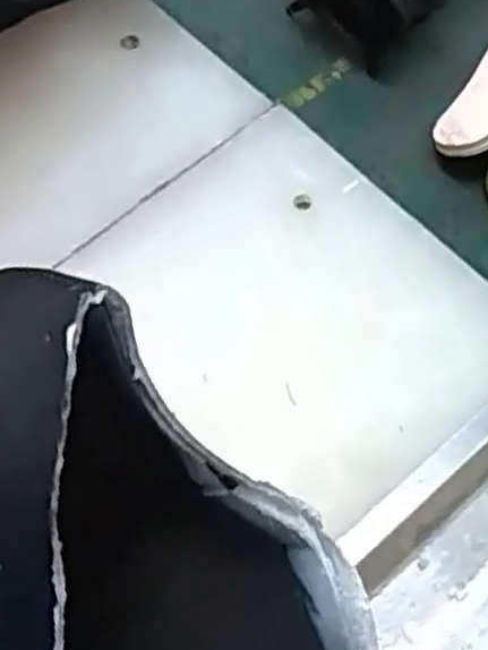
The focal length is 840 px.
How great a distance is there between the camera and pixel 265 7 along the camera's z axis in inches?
22.50

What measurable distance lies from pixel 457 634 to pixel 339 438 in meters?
0.099

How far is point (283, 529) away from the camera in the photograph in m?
0.205

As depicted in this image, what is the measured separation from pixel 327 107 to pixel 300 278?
0.504 ft

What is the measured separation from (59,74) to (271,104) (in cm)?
12.7

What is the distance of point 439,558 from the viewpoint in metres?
0.375

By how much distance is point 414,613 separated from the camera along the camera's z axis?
36.5 cm

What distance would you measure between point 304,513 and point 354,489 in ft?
0.634

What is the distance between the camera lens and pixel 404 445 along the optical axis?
39.9cm

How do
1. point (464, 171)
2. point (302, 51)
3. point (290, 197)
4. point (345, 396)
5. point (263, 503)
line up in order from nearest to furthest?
1. point (263, 503)
2. point (345, 396)
3. point (290, 197)
4. point (464, 171)
5. point (302, 51)

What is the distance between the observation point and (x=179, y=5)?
576 mm

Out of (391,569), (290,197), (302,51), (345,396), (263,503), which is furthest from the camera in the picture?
(302,51)

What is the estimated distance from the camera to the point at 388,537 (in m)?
0.366

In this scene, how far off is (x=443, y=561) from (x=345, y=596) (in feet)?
0.593

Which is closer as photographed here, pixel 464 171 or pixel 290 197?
pixel 290 197

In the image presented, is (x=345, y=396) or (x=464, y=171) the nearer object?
(x=345, y=396)

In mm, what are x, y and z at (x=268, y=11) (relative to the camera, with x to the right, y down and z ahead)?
(17, -217, 571)

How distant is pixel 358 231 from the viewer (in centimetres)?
44.5

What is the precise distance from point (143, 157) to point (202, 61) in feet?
0.251

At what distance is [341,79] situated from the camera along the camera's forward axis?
545 millimetres

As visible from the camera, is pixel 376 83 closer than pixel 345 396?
No

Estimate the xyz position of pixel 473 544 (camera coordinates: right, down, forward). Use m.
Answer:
(0.103, 0.097, 0.377)

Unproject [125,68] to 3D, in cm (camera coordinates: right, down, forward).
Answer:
(-7.0, -15.3, 50.2)
